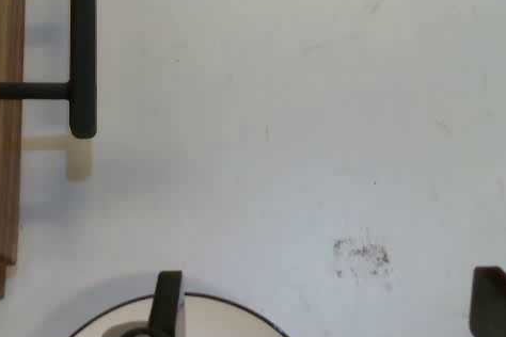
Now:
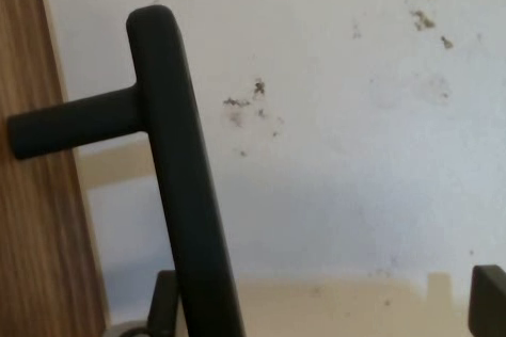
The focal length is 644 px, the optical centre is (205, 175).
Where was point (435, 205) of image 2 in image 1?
[209, 20]
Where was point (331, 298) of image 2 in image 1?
[150, 55]
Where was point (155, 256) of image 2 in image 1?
[61, 23]
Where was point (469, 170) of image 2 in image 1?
[228, 7]
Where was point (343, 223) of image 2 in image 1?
[163, 22]
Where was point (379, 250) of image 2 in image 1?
[178, 36]
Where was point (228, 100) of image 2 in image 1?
out of view
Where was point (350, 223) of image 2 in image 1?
[167, 22]
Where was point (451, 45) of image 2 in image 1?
out of view
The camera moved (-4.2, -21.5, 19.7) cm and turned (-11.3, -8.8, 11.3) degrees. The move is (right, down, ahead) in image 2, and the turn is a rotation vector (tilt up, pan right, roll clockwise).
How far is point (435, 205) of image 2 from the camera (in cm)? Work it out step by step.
Match in image 1: (209, 20)
Lens distortion: small
With the camera's turn undone = (209, 20) rotated by (11.3, 8.8, -11.3) degrees = (266, -132)
Shift in y = -132 - 205 = -337 px
Pixels from centre = -132 - 175 = -307 px
Depth = (focal length * move down - pixels from centre * move ahead) / shift = (644 * (-21.5) - (-307) * 19.7) / (-337) = (-13846 - (-6047.9)) / (-337) = -7798.1 / (-337) = 23.1 cm
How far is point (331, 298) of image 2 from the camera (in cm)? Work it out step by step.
Match in image 1: (150, 55)
Lens distortion: small
With the camera's turn undone = (150, 55) rotated by (11.3, 8.8, -11.3) degrees = (212, -78)
Shift in y = -78 - 298 = -376 px
Pixels from centre = -78 - 175 = -253 px
Depth = (focal length * move down - pixels from centre * move ahead) / shift = (644 * (-21.5) - (-253) * 19.7) / (-376) = (-13846 - (-4984.1)) / (-376) = -8861.9 / (-376) = 23.6 cm
